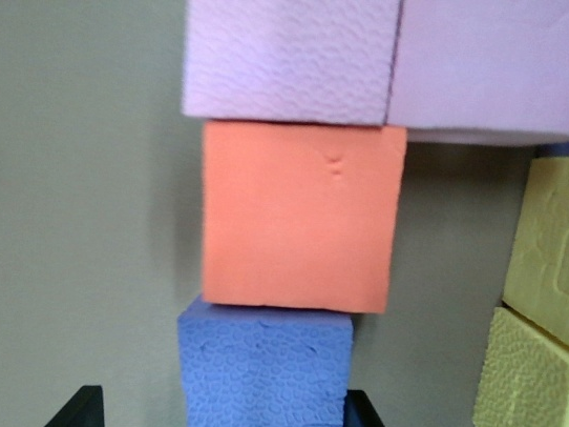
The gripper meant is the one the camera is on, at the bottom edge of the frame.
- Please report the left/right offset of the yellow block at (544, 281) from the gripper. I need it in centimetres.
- Right 12.2cm.
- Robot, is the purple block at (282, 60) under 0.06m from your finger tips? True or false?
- False.
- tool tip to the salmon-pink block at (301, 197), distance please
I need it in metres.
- 0.093m.
